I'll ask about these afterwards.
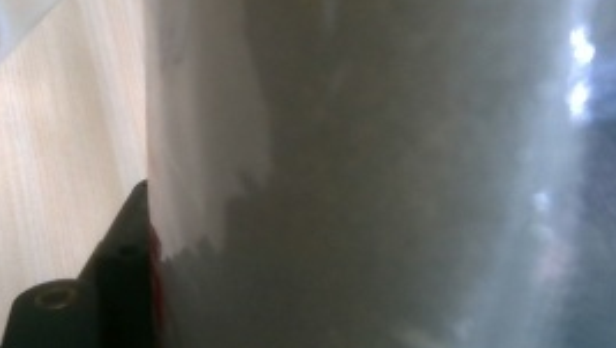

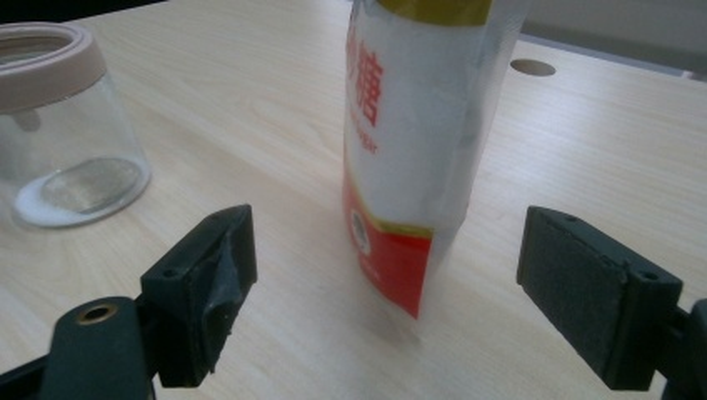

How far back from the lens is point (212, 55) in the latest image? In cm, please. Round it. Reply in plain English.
Somewhere near 40 cm.
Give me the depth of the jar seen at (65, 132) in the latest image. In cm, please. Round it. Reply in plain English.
Looks like 18 cm.
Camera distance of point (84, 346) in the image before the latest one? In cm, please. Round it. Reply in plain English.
Around 6 cm.
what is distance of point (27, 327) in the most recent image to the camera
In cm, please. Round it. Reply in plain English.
The camera is 17 cm from point (27, 327) in the most recent image.
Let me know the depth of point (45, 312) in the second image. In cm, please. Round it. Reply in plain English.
Estimated at 18 cm.
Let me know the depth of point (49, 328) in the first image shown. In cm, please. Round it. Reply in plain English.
The depth is 6 cm.
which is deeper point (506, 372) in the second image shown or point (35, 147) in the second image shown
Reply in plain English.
Point (35, 147) in the second image shown sits farther back.
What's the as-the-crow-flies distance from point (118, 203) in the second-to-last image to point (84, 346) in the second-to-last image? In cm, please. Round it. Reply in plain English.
16 cm
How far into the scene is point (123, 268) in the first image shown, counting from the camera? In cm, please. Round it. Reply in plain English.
7 cm from the camera.
